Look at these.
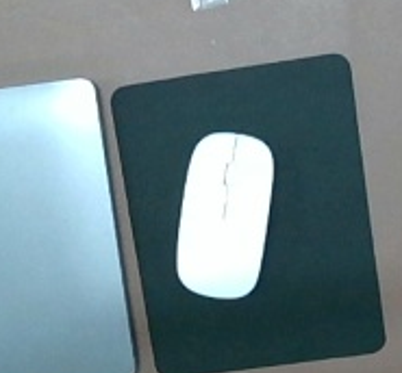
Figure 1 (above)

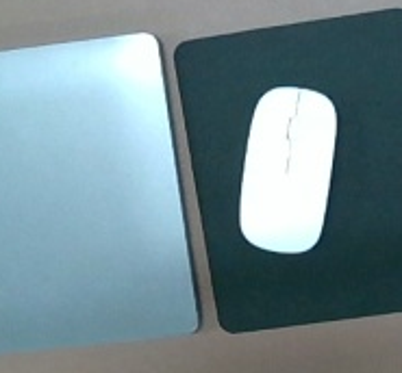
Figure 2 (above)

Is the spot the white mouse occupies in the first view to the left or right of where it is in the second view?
left
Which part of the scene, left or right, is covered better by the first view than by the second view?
right
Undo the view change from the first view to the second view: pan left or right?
right
